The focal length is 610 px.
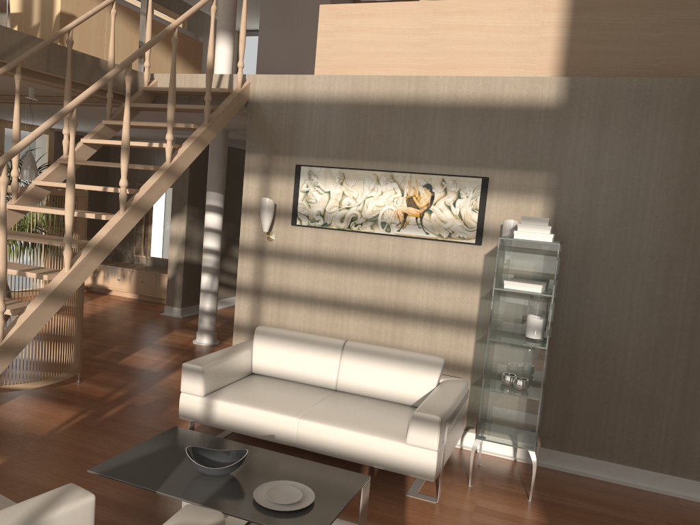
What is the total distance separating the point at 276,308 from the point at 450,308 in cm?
146

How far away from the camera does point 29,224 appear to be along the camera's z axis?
6.24m

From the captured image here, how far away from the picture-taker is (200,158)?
8127mm

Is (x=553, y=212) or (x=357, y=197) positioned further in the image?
(x=357, y=197)

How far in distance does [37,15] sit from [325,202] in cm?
348

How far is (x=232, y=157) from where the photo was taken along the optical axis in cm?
882

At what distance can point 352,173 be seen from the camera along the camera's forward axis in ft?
15.4

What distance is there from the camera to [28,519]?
2056 millimetres

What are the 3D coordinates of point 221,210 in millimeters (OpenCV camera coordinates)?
(-1428, -572, 6717)

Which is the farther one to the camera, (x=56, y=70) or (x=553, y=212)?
(x=56, y=70)

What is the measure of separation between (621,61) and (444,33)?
127 cm

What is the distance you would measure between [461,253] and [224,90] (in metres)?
2.27

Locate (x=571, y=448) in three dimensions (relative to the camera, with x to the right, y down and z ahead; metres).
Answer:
(1.55, 1.30, 4.24)

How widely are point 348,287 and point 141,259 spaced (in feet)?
19.3

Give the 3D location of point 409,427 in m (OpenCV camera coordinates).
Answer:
(0.34, 0.95, 3.50)

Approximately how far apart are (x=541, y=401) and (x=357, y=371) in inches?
49.4

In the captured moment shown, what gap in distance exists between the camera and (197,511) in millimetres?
2197

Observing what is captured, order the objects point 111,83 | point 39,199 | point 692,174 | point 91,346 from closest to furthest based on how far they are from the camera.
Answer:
point 692,174, point 39,199, point 111,83, point 91,346

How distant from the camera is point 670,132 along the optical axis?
390 cm

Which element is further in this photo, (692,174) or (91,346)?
(91,346)

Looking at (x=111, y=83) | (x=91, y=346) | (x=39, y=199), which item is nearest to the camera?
(x=39, y=199)

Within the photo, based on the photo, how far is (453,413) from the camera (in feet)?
12.3

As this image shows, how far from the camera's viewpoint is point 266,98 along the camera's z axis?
194 inches
